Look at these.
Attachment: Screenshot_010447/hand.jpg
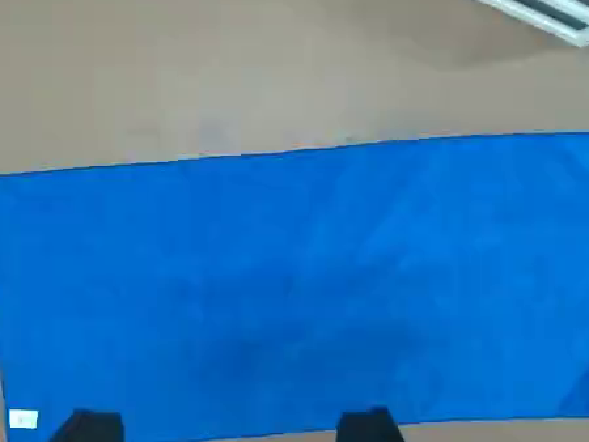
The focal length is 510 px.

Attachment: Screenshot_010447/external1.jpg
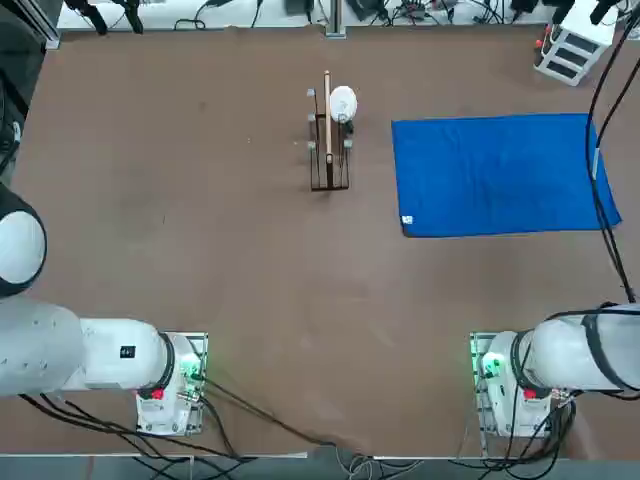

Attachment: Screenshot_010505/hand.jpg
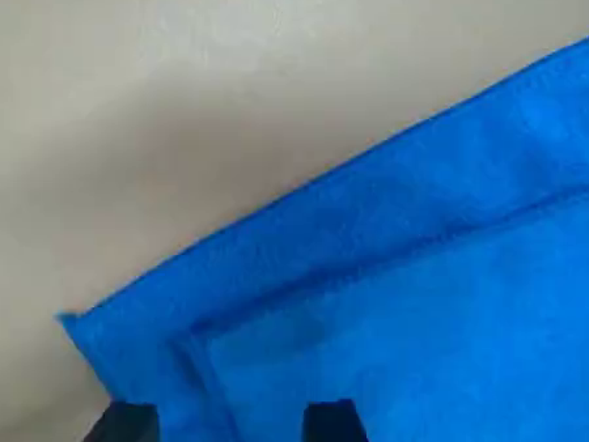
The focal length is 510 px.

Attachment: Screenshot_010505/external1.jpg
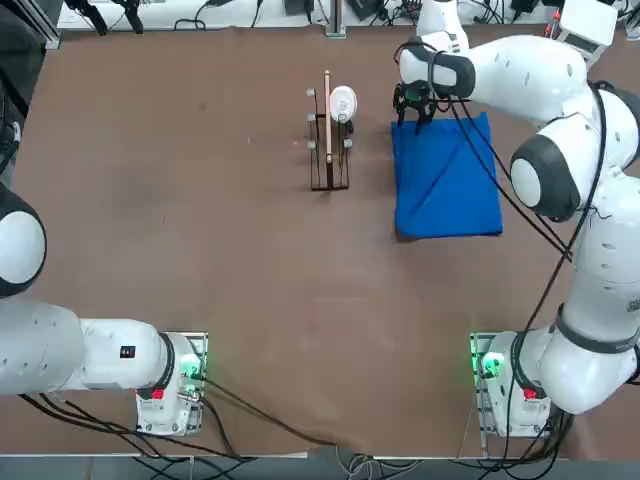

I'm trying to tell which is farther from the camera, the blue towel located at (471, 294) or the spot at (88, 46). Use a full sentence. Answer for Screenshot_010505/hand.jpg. Out of the blue towel located at (471, 294) and the spot at (88, 46), the one further from the camera is the blue towel located at (471, 294).
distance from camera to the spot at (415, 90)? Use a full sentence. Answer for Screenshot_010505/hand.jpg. The spot at (415, 90) is at a depth of 18.5 cm.
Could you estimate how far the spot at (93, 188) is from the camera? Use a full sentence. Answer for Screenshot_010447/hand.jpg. The depth at the spot at (93, 188) is 57.8 cm.
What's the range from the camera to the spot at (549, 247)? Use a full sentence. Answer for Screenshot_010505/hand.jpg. The range from the camera to the spot at (549, 247) is 19.8 cm.
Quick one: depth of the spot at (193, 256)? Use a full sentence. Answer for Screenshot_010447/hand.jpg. The spot at (193, 256) appears at a camera distance of 58.8 cm.
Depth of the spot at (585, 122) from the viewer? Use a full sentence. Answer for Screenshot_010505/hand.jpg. The camera is separated from the spot at (585, 122) by 19.1 cm.
